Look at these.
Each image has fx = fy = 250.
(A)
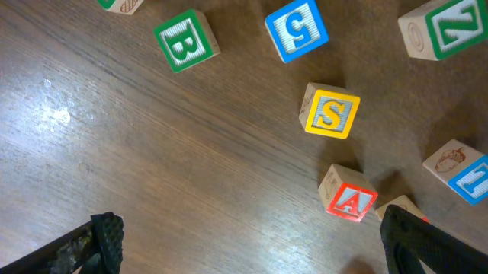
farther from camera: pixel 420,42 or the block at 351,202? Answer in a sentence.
The block at 351,202 is deeper.

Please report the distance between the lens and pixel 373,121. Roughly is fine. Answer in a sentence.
The camera is 20 cm from pixel 373,121.

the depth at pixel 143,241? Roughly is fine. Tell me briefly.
26 cm or so.

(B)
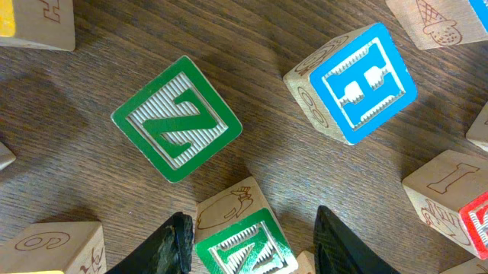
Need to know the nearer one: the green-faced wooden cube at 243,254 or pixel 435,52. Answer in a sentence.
The nearer one is the green-faced wooden cube at 243,254.

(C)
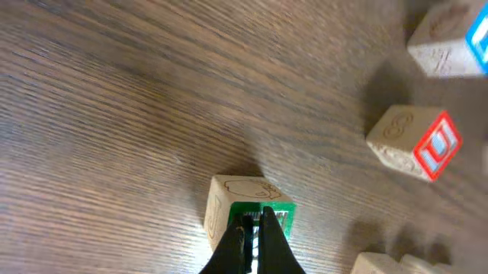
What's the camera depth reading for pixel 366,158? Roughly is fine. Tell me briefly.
Depth: 16 cm.

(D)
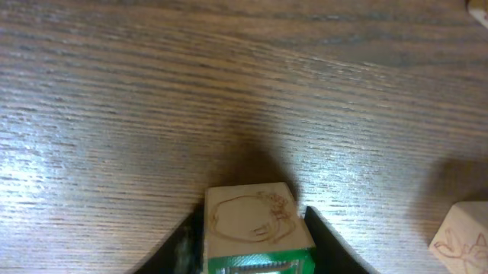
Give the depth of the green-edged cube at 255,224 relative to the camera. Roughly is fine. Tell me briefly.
Maybe 8 cm.

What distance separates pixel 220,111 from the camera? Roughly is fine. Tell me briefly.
Approximately 8 cm.

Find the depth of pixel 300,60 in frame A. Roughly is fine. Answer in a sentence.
It's 18 cm away.

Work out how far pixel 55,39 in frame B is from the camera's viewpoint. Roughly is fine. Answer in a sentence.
I'd say 8 cm.

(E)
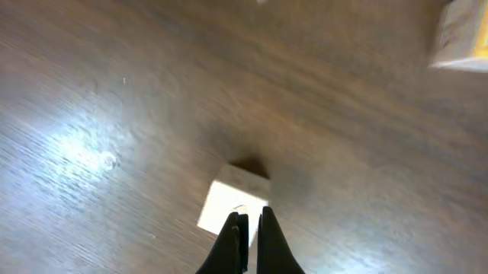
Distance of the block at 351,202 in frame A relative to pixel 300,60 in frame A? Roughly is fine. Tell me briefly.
About 11 cm, straight-line.

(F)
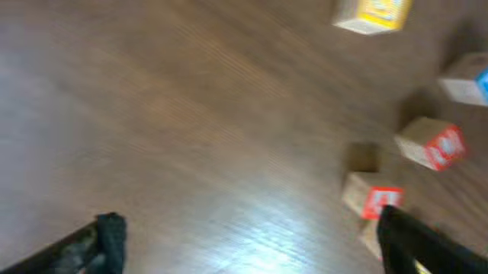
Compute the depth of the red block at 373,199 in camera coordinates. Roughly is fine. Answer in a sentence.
It's 20 cm away.

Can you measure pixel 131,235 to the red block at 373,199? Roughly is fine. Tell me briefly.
About 20 cm.

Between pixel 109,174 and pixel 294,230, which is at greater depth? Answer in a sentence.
The more distant is pixel 294,230.

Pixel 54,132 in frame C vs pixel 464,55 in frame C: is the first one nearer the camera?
Yes.

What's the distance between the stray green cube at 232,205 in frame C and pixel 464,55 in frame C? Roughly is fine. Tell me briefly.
Straight line: 14 cm.

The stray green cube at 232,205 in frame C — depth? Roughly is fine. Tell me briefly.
Around 9 cm.

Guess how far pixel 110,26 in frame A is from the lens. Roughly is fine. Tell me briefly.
Approximately 18 cm.

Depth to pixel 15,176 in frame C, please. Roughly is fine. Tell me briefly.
Roughly 9 cm.

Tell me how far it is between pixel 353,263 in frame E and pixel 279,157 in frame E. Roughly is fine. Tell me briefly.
Close to 8 cm.

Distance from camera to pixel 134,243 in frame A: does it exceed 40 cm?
No.

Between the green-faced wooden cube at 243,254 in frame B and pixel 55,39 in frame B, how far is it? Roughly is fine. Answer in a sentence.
The distance is about 10 cm.

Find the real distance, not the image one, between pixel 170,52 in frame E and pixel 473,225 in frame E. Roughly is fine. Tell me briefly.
Approximately 20 cm.

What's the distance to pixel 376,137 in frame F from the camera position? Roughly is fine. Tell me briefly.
Approximately 22 cm.

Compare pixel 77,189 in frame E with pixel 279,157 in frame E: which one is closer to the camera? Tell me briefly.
Pixel 279,157 in frame E, it seems.

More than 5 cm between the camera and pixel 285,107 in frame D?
Yes.

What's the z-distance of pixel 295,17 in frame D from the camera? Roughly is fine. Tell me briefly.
Around 7 cm.

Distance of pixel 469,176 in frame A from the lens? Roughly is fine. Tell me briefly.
17 cm or so.

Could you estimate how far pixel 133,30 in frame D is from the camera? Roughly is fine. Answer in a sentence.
That's 7 cm.

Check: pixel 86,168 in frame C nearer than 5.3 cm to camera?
No.

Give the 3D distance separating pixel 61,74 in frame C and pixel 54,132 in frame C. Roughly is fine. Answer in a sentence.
That's roughly 2 cm.

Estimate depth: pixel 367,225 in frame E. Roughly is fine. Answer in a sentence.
That's 15 cm.

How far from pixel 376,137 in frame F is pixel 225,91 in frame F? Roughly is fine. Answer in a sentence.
It comes to 14 cm.

